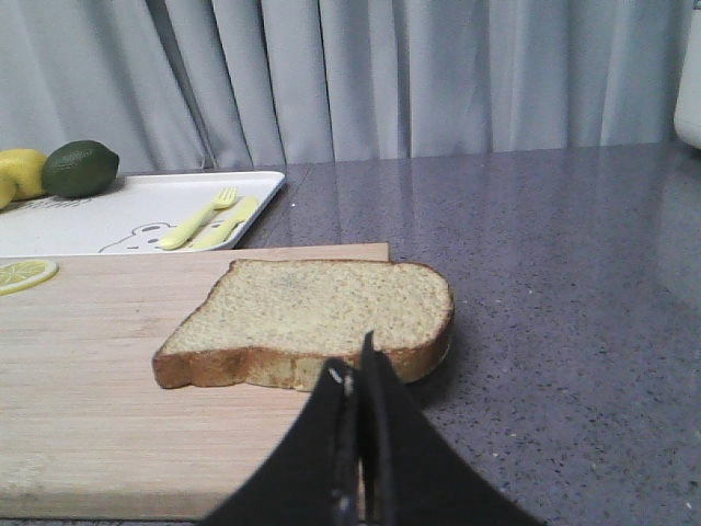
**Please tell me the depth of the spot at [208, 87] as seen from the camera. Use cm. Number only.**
74.1

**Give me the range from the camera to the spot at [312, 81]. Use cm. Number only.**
73.3

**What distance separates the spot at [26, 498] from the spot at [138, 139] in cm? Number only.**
65.8

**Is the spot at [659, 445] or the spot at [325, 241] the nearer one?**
spot at [659, 445]

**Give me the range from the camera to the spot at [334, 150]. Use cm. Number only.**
77.3

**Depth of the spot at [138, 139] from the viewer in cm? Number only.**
79.0

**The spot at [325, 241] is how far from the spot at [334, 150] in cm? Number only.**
32.4

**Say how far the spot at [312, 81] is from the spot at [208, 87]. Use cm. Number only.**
14.3

